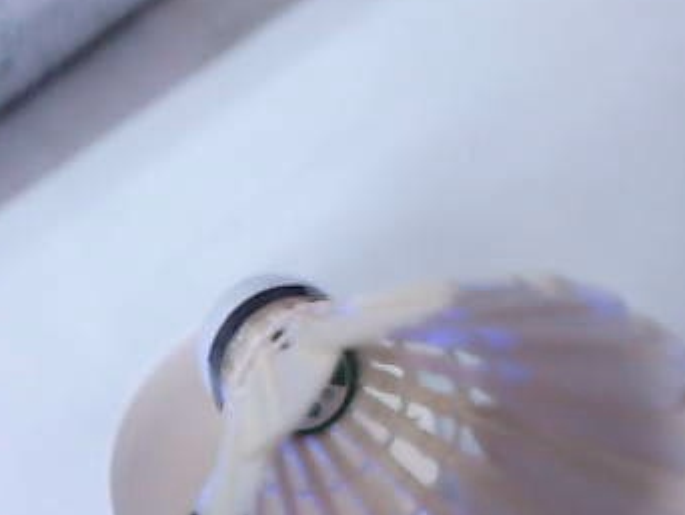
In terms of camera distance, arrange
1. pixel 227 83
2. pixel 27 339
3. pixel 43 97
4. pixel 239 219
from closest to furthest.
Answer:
1. pixel 27 339
2. pixel 239 219
3. pixel 227 83
4. pixel 43 97

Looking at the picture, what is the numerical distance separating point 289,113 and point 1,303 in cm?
14.1

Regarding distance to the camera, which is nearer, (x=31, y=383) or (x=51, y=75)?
(x=31, y=383)

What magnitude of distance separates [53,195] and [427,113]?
161mm

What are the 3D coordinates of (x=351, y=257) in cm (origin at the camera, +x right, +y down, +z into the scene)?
(0.3, 0.0, 34.2)

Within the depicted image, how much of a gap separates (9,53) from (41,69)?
27 mm

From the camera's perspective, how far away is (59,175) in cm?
38.1

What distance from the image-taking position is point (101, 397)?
0.317 m

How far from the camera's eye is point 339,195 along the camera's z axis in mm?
361

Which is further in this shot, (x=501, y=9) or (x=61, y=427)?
(x=501, y=9)

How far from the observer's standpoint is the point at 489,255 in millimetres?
337

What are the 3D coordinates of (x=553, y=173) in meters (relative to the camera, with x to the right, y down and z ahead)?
(0.082, -0.033, 0.357)

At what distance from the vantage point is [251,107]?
0.395 m

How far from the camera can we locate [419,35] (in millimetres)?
413

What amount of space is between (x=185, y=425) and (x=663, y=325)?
0.585 ft

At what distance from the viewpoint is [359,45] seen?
1.354ft

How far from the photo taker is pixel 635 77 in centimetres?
38.5
